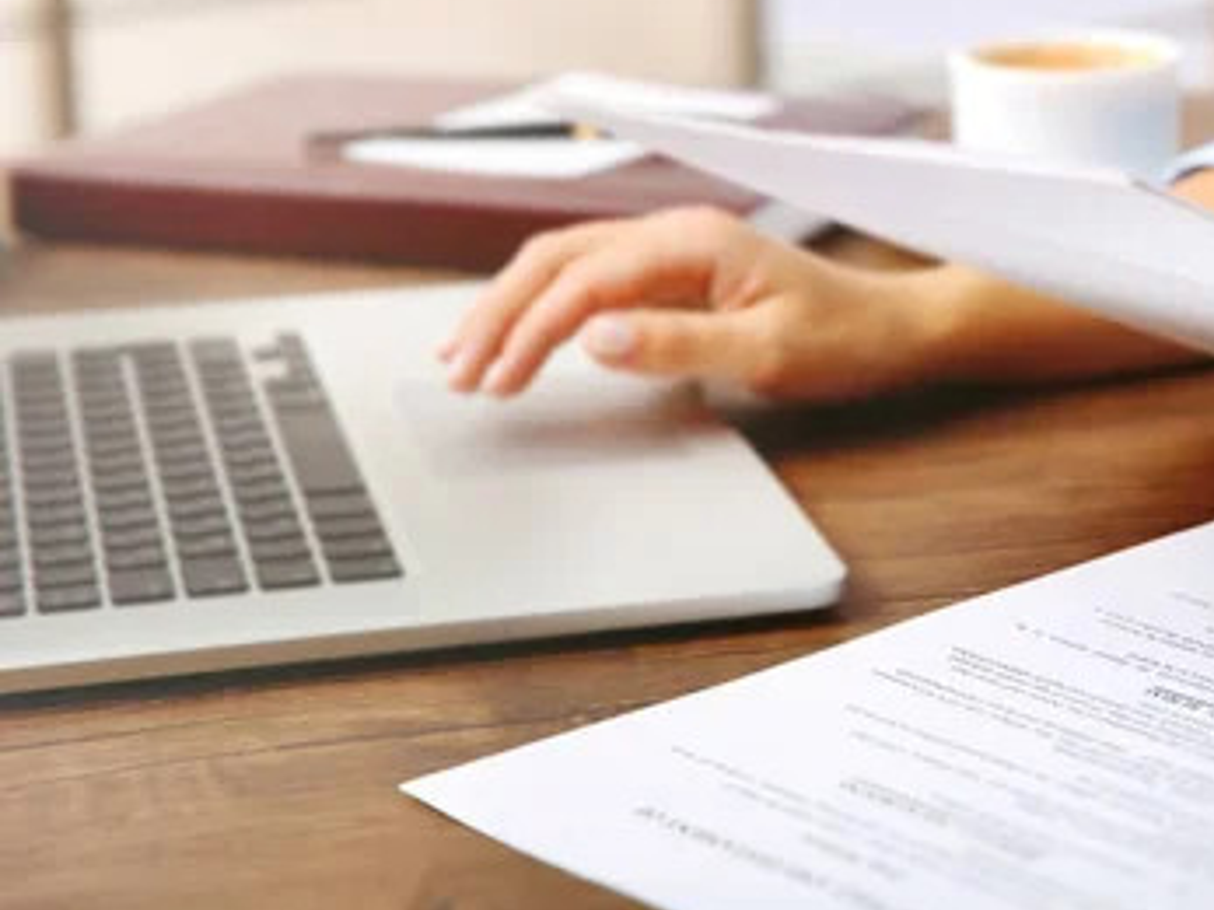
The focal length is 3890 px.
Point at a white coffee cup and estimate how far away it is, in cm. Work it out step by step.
Pixel: (1072, 99)
Endpoints: (949, 92), (1177, 103)
Apparent size = √((1177 − 949)² + (103 − 92)²) = 228 px
True size ≈ 8.1 cm
Depth = focal length × true size ÷ apparent size = 3890 × 8.1 ÷ 228 = 138.2 cm
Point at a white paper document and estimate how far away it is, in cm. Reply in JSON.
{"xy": [1051, 232], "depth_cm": 103.3}
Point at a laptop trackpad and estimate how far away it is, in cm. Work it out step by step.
Pixel: (554, 425)
Endpoints: (411, 428), (718, 421)
Apparent size = √((718 − 411)² + (428 − 421)²) = 307 px
True size ≈ 9.2 cm
Depth = focal length × true size ÷ apparent size = 3890 × 9.2 ÷ 307 = 116.6 cm
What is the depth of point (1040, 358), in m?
1.213
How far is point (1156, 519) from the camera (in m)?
1.091
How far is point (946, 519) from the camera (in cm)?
109.4
